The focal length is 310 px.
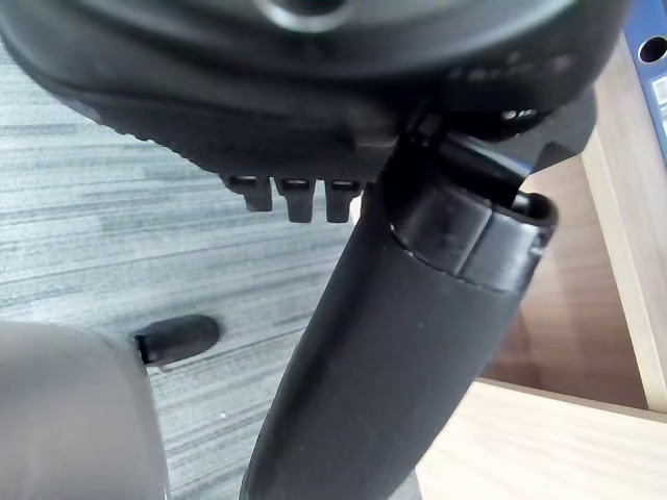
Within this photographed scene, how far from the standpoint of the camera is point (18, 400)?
0.526 feet

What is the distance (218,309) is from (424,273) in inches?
22.22

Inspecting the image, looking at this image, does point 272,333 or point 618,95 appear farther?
point 272,333

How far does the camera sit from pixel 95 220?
19.74 inches

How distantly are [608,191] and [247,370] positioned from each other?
55.8 cm

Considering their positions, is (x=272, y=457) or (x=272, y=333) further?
(x=272, y=333)

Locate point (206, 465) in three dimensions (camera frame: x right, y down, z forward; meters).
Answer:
(-0.226, 0.324, 0.514)

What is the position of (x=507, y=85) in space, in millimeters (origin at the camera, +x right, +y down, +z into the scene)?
(23, -25, 43)

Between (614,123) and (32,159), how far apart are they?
763 millimetres

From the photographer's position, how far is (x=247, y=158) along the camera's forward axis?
0.239 feet

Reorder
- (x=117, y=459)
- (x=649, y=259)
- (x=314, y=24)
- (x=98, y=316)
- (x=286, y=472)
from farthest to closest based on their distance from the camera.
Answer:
1. (x=98, y=316)
2. (x=649, y=259)
3. (x=117, y=459)
4. (x=286, y=472)
5. (x=314, y=24)

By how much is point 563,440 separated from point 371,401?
0.40m

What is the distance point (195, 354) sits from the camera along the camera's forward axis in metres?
0.53

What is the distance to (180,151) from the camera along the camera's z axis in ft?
0.23

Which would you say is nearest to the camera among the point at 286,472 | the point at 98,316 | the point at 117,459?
the point at 286,472

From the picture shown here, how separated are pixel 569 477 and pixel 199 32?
0.47 meters

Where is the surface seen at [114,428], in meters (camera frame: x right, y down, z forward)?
(-0.137, 0.095, 0.185)

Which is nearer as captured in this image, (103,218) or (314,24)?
(314,24)

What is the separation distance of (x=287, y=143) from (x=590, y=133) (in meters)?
0.06

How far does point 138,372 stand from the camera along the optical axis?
17.4 cm

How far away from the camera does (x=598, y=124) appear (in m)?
0.28

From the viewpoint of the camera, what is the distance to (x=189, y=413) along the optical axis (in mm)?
515

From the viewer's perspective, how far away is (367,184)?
3.76 inches
